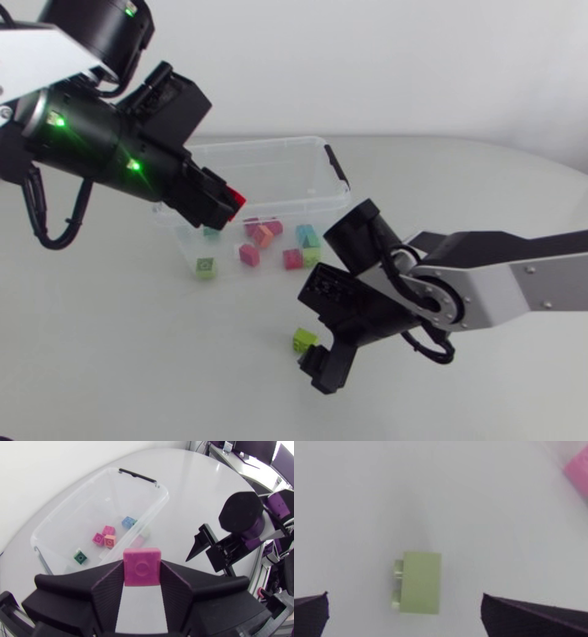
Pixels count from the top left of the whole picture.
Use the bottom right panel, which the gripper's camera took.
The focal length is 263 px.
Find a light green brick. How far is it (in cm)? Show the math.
Location: (418, 581)
Edge pixels: (414, 612), (417, 551)
Span in the image = √((417 − 414)² + (612 − 551)²) = 61 px
Actual span ≈ 3.0 cm
Depth = focal length × actual span ÷ span in the image = 263 × 3.0 ÷ 61 = 12.9 cm
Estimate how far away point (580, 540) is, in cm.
16.8
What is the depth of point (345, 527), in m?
0.167
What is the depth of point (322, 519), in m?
0.169
